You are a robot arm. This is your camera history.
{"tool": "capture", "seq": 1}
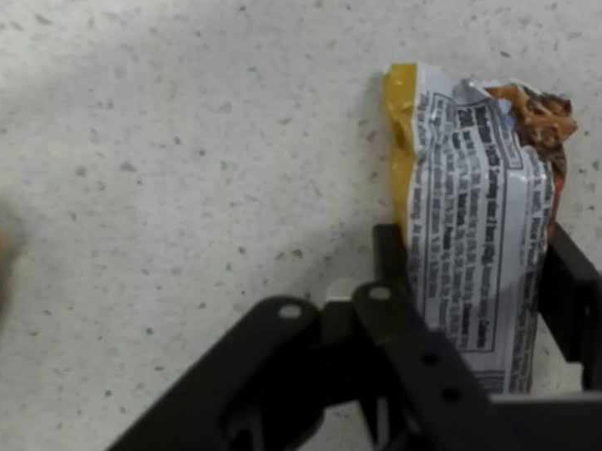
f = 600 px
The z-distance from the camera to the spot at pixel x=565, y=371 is 7.7 inches.
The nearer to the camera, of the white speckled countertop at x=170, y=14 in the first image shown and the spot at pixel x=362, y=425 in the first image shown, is the white speckled countertop at x=170, y=14 in the first image shown.
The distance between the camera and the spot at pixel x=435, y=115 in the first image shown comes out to 5.7 inches.
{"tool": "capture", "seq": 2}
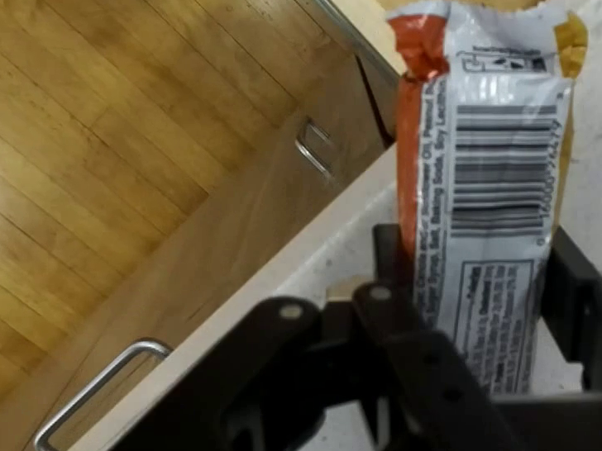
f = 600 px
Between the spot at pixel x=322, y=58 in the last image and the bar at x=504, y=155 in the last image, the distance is 35.7 inches.
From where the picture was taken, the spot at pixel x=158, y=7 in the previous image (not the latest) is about 5.8 inches away.
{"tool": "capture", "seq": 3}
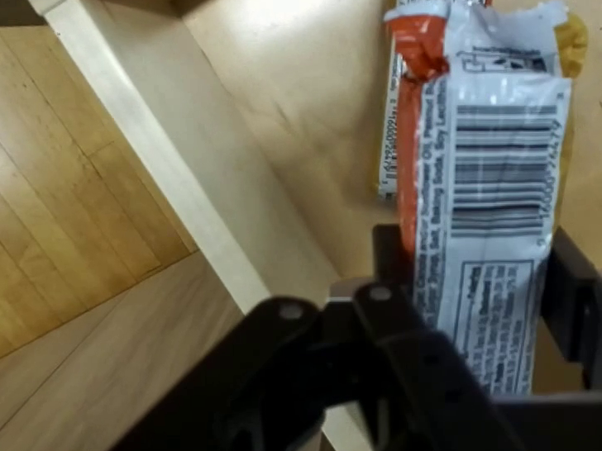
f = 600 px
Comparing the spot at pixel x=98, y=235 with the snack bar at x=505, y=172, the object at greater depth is the spot at pixel x=98, y=235.
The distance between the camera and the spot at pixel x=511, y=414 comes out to 3.6 inches.
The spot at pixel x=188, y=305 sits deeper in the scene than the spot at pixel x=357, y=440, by 19.3 inches.
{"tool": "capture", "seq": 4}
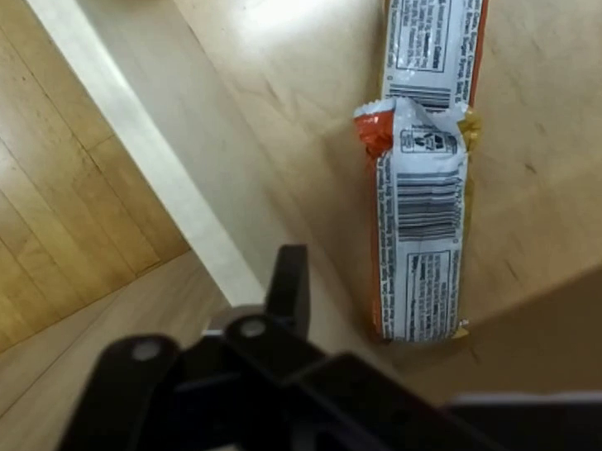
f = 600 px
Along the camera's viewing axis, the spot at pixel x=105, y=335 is 30.6 inches out.
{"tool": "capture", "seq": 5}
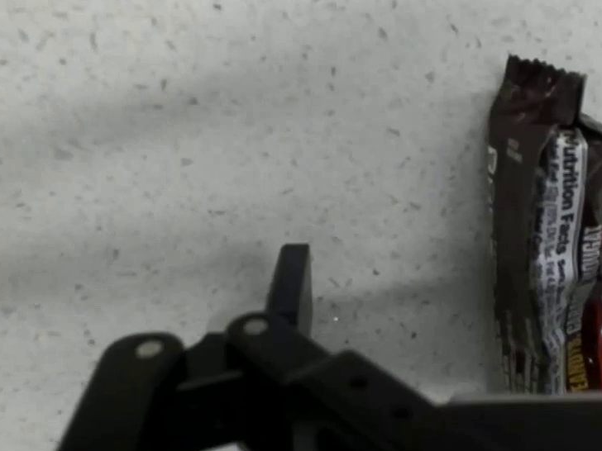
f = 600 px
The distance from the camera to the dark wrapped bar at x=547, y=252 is 5.7 inches.
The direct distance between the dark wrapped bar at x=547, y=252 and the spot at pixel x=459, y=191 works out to 1.3 inches.
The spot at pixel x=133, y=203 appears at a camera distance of 6.7 inches.
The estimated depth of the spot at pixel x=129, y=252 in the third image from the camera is 43.8 inches.
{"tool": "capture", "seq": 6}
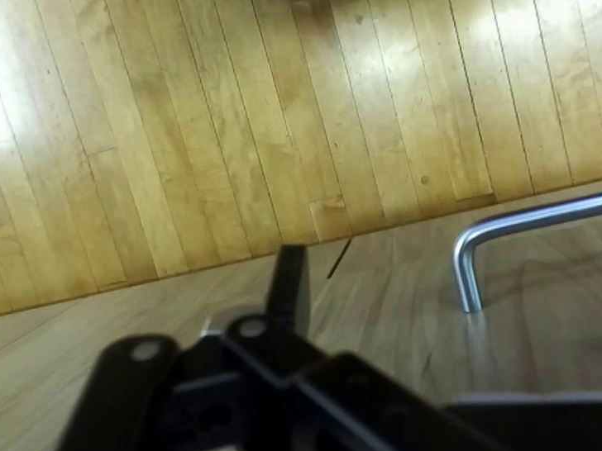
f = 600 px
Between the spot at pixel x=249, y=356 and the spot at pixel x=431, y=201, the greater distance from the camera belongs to the spot at pixel x=431, y=201.
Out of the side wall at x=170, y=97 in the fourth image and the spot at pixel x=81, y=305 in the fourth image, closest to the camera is the side wall at x=170, y=97 in the fourth image.
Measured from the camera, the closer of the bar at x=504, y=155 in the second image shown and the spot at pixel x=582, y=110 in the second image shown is the bar at x=504, y=155 in the second image shown.
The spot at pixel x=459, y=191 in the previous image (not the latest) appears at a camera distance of 6.6 inches.
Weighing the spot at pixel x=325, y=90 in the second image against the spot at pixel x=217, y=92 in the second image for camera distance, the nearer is the spot at pixel x=325, y=90 in the second image.
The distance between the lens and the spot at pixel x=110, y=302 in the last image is 35.8 inches.
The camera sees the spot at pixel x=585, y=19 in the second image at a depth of 6.4 inches.
